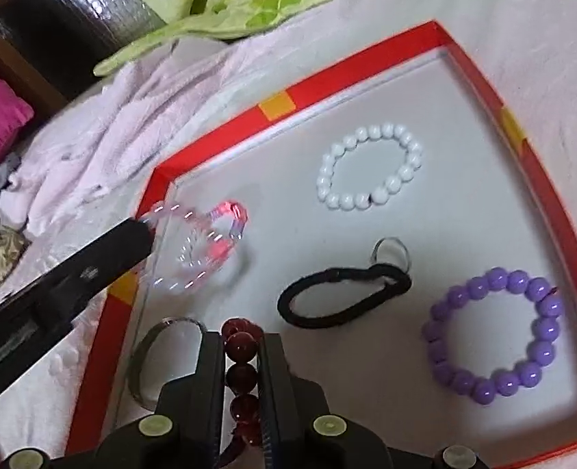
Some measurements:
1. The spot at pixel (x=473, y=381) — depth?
0.141 meters
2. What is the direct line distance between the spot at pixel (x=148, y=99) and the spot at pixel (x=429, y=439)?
0.480 meters
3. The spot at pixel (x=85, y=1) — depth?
0.824 meters
